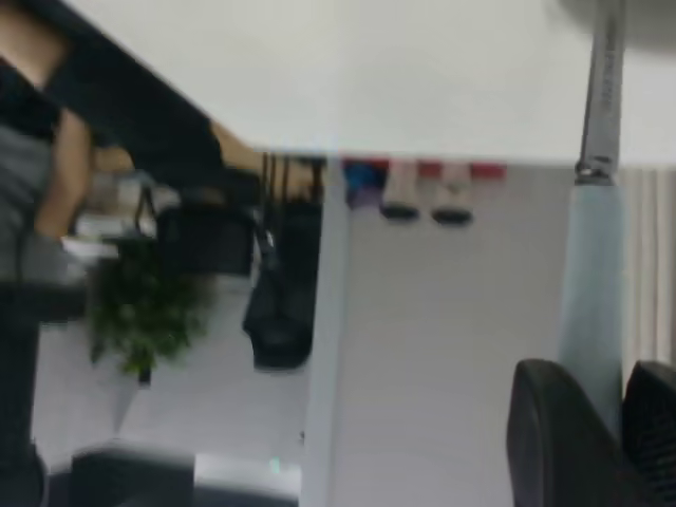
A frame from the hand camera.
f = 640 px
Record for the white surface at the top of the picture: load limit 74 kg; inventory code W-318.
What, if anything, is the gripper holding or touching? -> A slender light-blue and grey utensil
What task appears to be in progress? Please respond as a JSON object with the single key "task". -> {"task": "holding or moving a slender utensil near a white surface"}
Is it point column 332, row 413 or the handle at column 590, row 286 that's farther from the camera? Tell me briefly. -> Looks like point column 332, row 413.
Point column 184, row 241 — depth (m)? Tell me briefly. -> Looks like 2.33m.
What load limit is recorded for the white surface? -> 74 kg
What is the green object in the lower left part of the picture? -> A leafy plant
